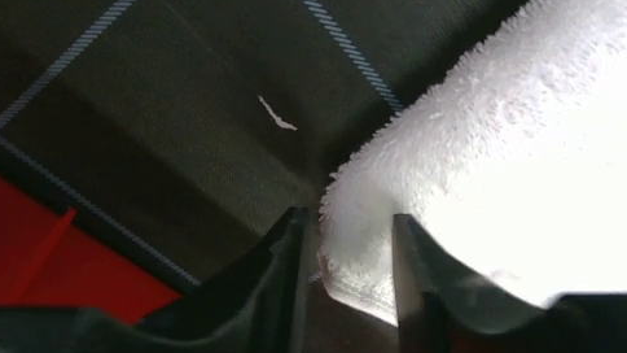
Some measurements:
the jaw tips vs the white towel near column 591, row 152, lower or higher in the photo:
lower
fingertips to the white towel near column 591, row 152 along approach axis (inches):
0.3
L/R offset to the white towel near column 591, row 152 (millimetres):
right by 66
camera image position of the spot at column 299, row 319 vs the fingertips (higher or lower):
lower
